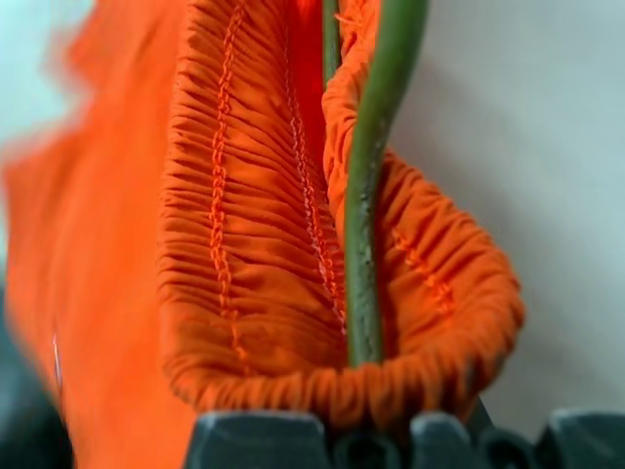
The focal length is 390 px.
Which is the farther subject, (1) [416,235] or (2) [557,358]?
(2) [557,358]

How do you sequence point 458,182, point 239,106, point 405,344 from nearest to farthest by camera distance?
1. point 405,344
2. point 239,106
3. point 458,182

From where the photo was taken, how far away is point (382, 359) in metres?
0.09

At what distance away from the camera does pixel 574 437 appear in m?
0.06

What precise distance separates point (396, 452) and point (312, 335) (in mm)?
48

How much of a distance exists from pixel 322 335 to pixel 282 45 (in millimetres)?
124

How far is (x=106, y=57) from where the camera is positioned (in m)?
0.26

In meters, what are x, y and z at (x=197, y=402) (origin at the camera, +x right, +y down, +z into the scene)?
(-0.023, 0.035, 0.080)

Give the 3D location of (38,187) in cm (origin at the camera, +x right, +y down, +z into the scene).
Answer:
(-16.7, -2.7, 23.9)

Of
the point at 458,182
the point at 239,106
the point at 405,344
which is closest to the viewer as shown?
the point at 405,344

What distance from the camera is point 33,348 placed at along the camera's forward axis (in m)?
0.20

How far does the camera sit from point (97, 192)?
0.730ft

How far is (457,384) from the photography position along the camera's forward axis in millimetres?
76

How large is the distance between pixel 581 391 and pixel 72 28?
39.9cm

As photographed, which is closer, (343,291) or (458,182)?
(343,291)

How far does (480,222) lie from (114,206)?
20.6 centimetres

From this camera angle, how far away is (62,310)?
19.8cm

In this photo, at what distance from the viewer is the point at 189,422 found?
0.15m

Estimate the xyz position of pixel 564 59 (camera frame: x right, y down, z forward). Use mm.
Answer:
(159, -106, 237)

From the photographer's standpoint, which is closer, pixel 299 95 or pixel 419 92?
pixel 299 95

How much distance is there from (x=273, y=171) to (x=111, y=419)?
0.402ft

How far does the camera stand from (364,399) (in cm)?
7.2
